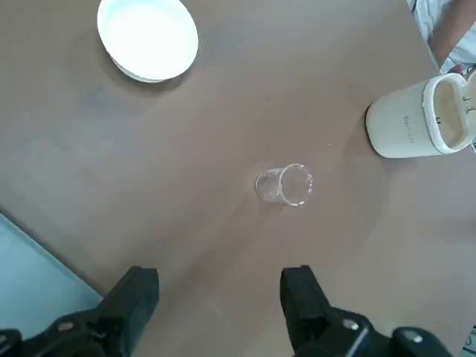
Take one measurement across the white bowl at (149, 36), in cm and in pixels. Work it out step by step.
Actual size ≈ 11.9 cm
Opposite edges: (102, 41), (198, 41)
Size in pixels = 198 - 102 = 96 px
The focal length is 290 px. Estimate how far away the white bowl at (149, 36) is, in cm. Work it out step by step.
Depth = focal length * actual size / size in pixels = 290 * 11.9 / 96 = 35.9 cm
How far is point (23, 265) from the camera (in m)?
0.31
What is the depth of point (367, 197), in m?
0.57
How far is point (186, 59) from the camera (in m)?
0.38
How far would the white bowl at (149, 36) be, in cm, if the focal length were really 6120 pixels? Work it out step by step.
Depth = focal length * actual size / size in pixels = 6120 * 11.9 / 96 = 758.6 cm
